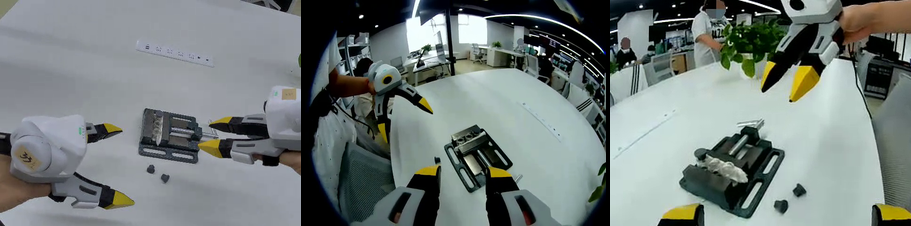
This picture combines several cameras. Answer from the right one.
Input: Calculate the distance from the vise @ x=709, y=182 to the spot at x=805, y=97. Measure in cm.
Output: 46.4 cm
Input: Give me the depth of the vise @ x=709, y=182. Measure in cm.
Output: 20.2 cm
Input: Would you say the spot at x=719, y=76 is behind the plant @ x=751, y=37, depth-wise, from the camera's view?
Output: yes
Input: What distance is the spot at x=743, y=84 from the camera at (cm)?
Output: 76.4 cm
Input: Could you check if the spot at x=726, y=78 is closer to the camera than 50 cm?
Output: no
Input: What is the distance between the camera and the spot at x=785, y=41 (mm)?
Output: 258 mm
